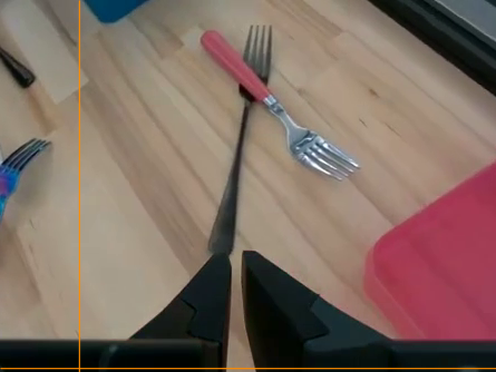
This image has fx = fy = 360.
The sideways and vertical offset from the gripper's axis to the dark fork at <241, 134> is twenty millimetres right and two millimetres up.
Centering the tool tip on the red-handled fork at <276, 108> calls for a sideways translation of fifty-one millimetres right.
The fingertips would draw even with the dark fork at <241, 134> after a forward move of two hundred twelve millimetres.
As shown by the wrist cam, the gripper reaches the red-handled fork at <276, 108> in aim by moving up.
